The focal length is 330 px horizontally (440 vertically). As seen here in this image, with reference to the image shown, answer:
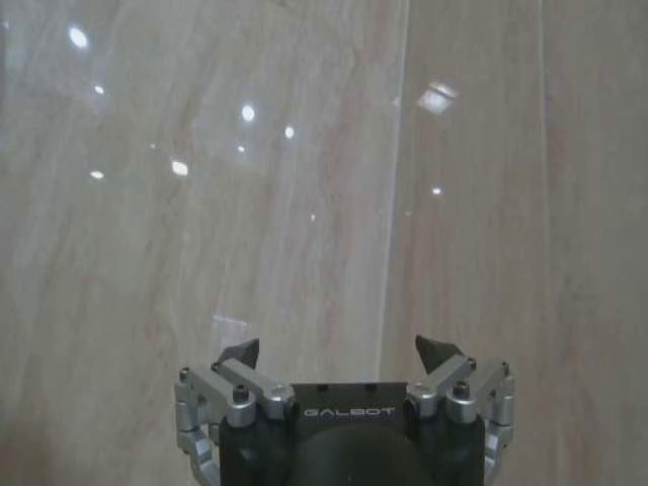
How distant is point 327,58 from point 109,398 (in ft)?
1.52

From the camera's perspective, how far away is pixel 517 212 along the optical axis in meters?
0.29

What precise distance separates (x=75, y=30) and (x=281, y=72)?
26.6cm

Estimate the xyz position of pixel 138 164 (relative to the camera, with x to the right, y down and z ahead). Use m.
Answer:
(-0.233, -0.077, 0.406)

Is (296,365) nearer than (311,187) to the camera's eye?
Yes

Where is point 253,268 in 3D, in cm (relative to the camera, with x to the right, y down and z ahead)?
(-9.3, 2.1, 42.3)

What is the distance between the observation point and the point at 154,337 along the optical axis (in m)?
0.37

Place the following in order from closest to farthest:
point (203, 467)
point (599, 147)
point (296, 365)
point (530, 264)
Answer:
1. point (203, 467)
2. point (599, 147)
3. point (530, 264)
4. point (296, 365)

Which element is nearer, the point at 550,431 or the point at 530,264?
the point at 550,431

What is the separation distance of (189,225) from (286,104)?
0.20 meters

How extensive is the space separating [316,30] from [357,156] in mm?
177

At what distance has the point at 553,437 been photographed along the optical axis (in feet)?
0.75

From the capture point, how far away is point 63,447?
1.066 feet

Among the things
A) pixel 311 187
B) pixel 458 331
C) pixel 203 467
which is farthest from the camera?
pixel 311 187

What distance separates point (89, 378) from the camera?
34.3 centimetres

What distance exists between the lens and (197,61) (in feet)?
1.51

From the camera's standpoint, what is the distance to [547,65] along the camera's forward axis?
0.29m

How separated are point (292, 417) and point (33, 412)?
35.2 cm

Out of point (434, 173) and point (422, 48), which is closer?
point (434, 173)

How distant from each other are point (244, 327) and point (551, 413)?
31.2cm

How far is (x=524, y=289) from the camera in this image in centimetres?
27.1

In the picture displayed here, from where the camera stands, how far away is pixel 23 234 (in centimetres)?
35.4

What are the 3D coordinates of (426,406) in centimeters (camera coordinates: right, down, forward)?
(3.7, 4.4, 12.1)
